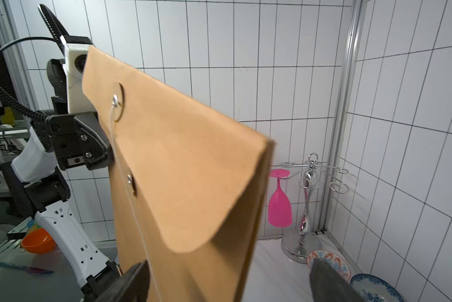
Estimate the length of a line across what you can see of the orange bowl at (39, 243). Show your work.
Actual span ≈ 9.4 cm
Edges: (31, 232), (44, 253)
Apparent span = √((44 - 31)² + (253 - 232)²) = 25 px
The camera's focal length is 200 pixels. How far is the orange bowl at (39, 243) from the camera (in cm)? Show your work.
Distance from the camera = focal length · actual span / apparent span = 200 · 9.4 / 25 = 75.2 cm
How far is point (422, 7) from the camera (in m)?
0.468
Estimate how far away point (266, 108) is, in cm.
72.0
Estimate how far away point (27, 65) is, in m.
0.593
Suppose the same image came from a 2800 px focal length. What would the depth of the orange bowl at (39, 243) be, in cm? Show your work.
Distance from the camera = focal length · actual span / apparent span = 2800 · 9.4 / 25 = 1052.8 cm
